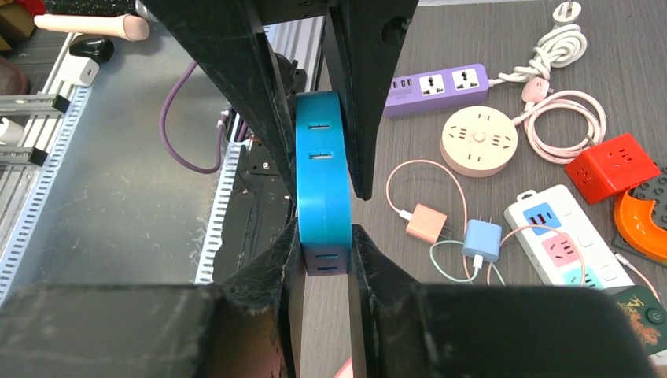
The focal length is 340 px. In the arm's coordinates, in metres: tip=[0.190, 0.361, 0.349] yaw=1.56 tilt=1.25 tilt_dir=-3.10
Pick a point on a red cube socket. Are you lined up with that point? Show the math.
Red cube socket: pixel (612, 167)
Spot straight below the gripper: (328, 228)
Offset right in the picture: about 0.294 m
Offset up in the picture: about 0.131 m
Picture right, in the arm's axes = (cos(yaw), sin(yaw)) = (cos(1.56), sin(1.56)) = (0.011, 1.000)
Picture up, in the arm's axes = (-sin(yaw), cos(yaw)) = (-1.000, 0.011)
Move = offset right * picture right + offset up * picture up = 0.294 * (0.011, 1.000) + 0.131 * (-1.000, 0.011) = (-0.128, 0.295) m
Target = tip + move = (0.190, 0.361) + (-0.128, 0.295) = (0.062, 0.656) m
Length of the move = sqrt((-0.128)^2 + 0.295^2) = 0.322 m
Lined up (within 0.02 m)? 0.322 >= 0.02, so no
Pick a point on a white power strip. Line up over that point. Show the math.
White power strip: pixel (550, 208)
Spot straight below the gripper: (328, 228)
Offset right in the picture: about 0.229 m
Offset up in the picture: about 0.093 m
Picture right, in the arm's axes = (cos(yaw), sin(yaw)) = (cos(1.56), sin(1.56)) = (0.011, 1.000)
Picture up, in the arm's axes = (-sin(yaw), cos(yaw)) = (-1.000, 0.011)
Move = offset right * picture right + offset up * picture up = 0.229 * (0.011, 1.000) + 0.093 * (-1.000, 0.011) = (-0.090, 0.230) m
Target = tip + move = (0.190, 0.361) + (-0.090, 0.230) = (0.100, 0.591) m
Length of the move = sqrt((-0.090)^2 + 0.230^2) = 0.247 m
Lined up before the move (within 0.02 m)? 0.247 >= 0.02, so no
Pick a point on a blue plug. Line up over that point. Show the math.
Blue plug: pixel (482, 231)
Spot straight below the gripper: (328, 228)
Offset right in the picture: about 0.145 m
Offset up in the picture: about 0.068 m
Picture right, in the arm's axes = (cos(yaw), sin(yaw)) = (cos(1.56), sin(1.56)) = (0.011, 1.000)
Picture up, in the arm's axes = (-sin(yaw), cos(yaw)) = (-1.000, 0.011)
Move = offset right * picture right + offset up * picture up = 0.145 * (0.011, 1.000) + 0.068 * (-1.000, 0.011) = (-0.066, 0.146) m
Target = tip + move = (0.190, 0.361) + (-0.066, 0.146) = (0.124, 0.507) m
Length of the move = sqrt((-0.066)^2 + 0.146^2) = 0.160 m
Lined up before the move (within 0.02 m)? 0.160 >= 0.02, so no
